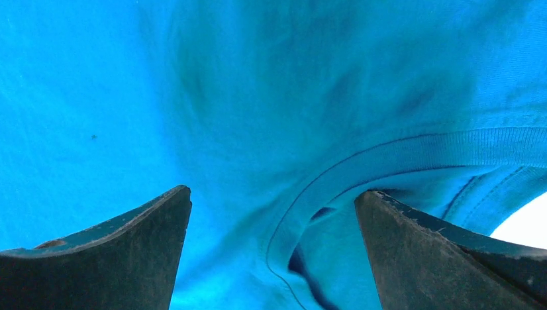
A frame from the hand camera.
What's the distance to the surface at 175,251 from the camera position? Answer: Roughly 125 mm
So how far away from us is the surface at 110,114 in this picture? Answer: Roughly 186 mm
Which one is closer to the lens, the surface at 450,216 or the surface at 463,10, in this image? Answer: The surface at 463,10
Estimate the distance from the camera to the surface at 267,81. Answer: Roughly 142 mm
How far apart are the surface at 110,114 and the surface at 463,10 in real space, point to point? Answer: Roughly 197 mm
